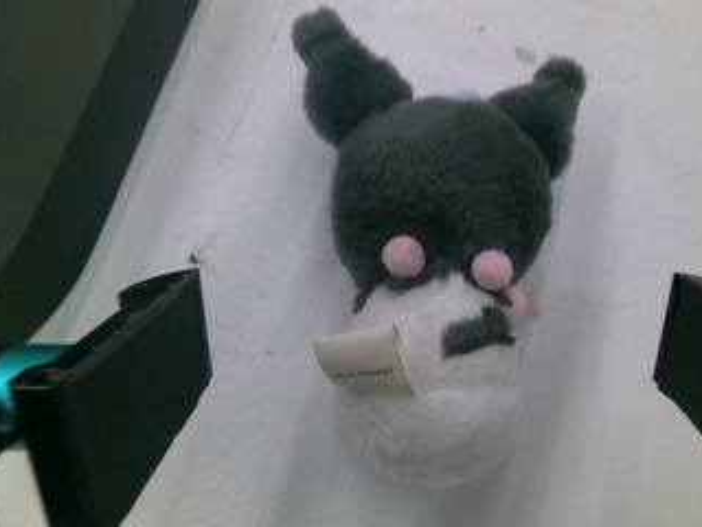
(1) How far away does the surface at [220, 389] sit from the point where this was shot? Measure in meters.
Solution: 0.162 m
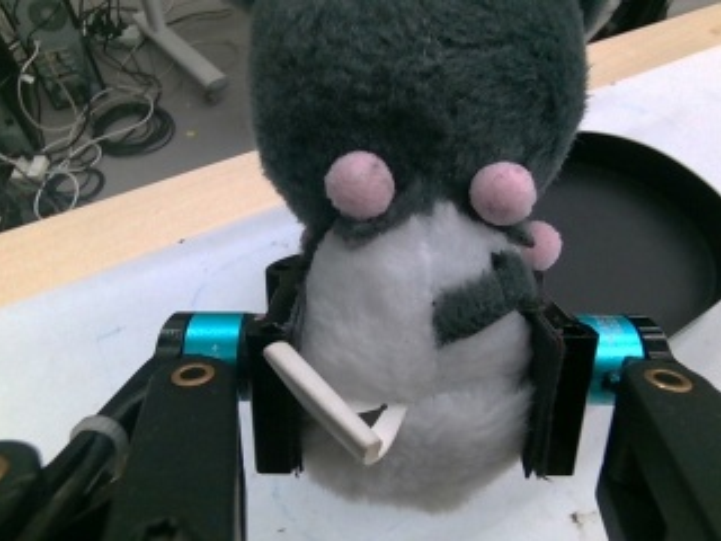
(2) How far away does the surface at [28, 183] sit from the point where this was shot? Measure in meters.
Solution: 1.274 m
